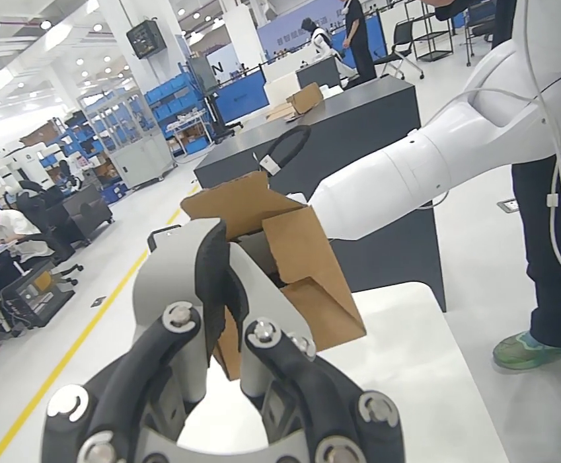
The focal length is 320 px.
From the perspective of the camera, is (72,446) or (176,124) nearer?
(72,446)

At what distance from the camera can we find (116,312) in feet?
7.198

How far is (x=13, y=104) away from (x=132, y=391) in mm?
7822

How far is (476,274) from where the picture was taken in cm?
153.7

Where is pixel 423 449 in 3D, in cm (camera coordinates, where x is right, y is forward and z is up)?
(16.9, 38.0, -25.6)

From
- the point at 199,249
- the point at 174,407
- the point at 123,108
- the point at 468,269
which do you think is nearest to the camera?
the point at 174,407

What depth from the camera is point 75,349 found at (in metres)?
1.930

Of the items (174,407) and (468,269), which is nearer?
(174,407)

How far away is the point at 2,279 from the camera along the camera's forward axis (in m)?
2.419

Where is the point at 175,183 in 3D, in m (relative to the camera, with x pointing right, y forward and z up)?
(-1.745, 5.142, 0.815)

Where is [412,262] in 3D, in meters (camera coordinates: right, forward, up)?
(0.485, 1.262, -0.115)

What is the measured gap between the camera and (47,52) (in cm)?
534.3

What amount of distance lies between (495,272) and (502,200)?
24.31 inches

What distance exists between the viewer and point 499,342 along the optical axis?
121.5 cm

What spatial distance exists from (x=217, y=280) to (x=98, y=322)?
2.525 meters

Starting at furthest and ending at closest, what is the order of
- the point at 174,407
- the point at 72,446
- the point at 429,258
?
the point at 429,258, the point at 174,407, the point at 72,446

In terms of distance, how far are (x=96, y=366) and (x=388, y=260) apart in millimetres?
1738

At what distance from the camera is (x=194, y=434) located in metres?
0.474

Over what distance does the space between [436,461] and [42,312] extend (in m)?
3.059

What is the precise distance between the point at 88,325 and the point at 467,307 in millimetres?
2363

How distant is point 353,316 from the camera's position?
191 millimetres

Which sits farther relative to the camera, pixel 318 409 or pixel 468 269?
pixel 468 269

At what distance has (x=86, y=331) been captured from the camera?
6.870 feet
